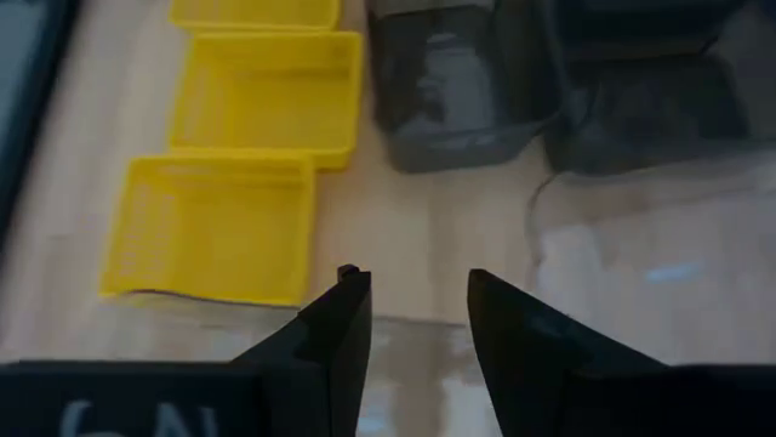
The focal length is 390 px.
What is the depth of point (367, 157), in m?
0.367
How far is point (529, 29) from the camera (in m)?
0.326
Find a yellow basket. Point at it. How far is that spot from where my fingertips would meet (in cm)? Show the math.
Where the fingertips would meet: pixel (427, 291), depth ~ 11.0 cm
Yellow basket: pixel (270, 85), depth ~ 38.5 cm
Ahead = object depth - fingertip depth = 38.5 - 11.0 = 27.5 cm
Right of the fingertips ~ -12.9 cm
Down from the fingertips ~ -15.4 cm
Distance = sqrt(ahead**2 + right**2 + down**2) = sqrt(27.5**2 + (-12.9)**2 + (-15.4)**2) = 34.1 cm
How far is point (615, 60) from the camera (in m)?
0.365
